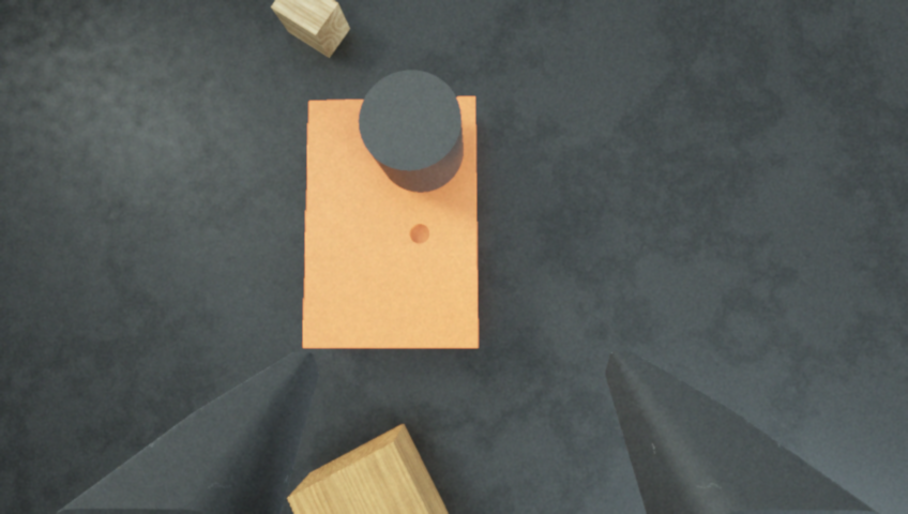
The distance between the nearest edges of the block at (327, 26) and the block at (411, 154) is 0.039 meters.
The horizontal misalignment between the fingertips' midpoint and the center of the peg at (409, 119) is 0.094 meters.
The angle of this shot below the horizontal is 84 deg.
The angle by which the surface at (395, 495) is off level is 0 deg.
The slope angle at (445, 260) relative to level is 0 deg.
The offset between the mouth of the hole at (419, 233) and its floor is 0.003 meters.
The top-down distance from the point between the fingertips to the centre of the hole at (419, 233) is 0.054 meters.
